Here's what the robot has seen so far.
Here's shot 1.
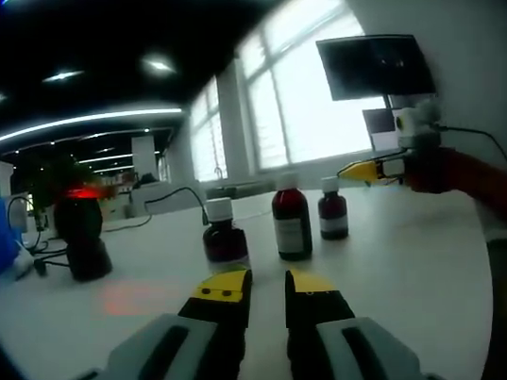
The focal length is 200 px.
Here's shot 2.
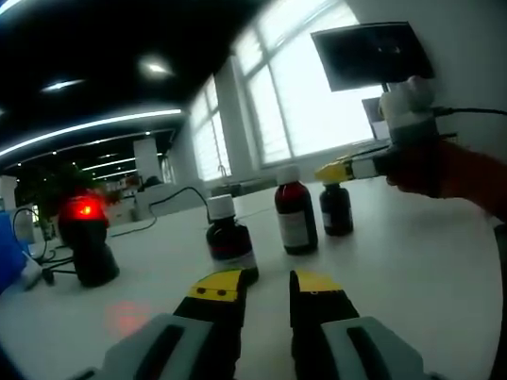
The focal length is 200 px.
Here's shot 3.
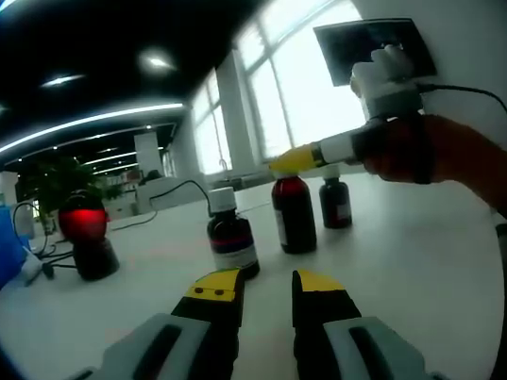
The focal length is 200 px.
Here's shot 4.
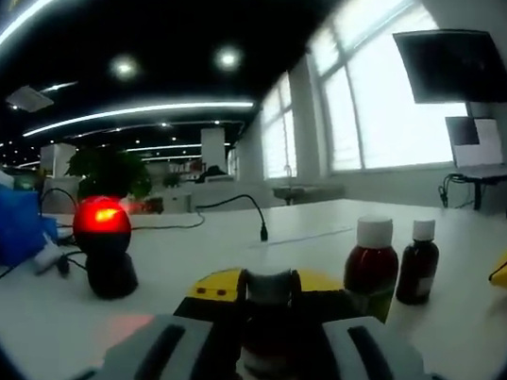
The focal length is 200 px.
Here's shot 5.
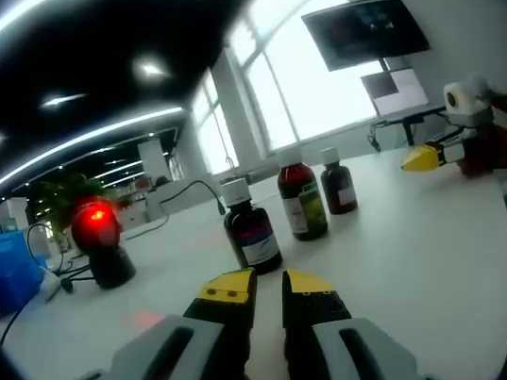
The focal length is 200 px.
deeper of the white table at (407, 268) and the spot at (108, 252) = spot at (108, 252)
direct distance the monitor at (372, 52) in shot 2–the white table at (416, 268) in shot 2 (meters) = 1.2
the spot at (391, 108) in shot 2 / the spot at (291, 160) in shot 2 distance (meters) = 1.9
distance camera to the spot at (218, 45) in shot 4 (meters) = 2.2
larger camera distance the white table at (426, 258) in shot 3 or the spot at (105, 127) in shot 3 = spot at (105, 127) in shot 3
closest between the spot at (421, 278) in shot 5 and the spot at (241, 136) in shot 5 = spot at (421, 278) in shot 5
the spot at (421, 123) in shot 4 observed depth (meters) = 1.0
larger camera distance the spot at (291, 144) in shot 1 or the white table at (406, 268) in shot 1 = spot at (291, 144) in shot 1
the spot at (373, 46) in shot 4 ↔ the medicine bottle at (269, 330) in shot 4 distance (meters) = 2.1
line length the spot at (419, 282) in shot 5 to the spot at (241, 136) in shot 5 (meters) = 2.5
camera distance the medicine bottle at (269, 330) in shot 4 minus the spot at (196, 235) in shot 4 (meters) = -0.5
